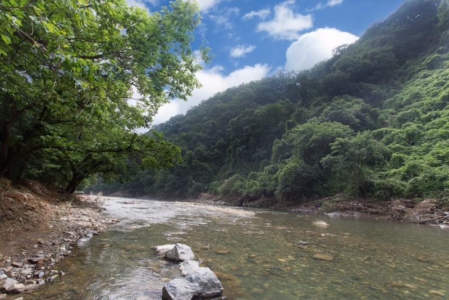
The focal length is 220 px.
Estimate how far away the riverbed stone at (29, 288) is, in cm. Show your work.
Endpoints: (18, 291), (38, 284)
Real size ≈ 36.5 cm
Size in pixels = √((38 − 18)² + (291 − 284)²) = 21 px
Depth = focal length × real size / size in pixels = 220 × 36.5 / 21 = 382.4 cm
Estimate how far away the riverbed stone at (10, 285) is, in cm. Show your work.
Endpoints: (12, 278), (6, 290)
Real size ≈ 23.5 cm
Size in pixels = √((12 − 6)² + (290 − 278)²) = 13 px
Depth = focal length × real size / size in pixels = 220 × 23.5 / 13 = 397.7 cm
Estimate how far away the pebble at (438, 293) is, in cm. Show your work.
Endpoints: (428, 292), (445, 293)
Real size ≈ 33.8 cm
Size in pixels = √((445 − 428)² + (293 − 292)²) = 17 px
Depth = focal length × real size / size in pixels = 220 × 33.8 / 17 = 437.4 cm
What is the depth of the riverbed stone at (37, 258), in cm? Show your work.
Endpoints: (28, 260), (44, 255)
Real size ≈ 39.5 cm
Size in pixels = √((44 − 28)² + (260 − 255)²) = 17 px
Depth = focal length × real size / size in pixels = 220 × 39.5 / 17 = 511.2 cm
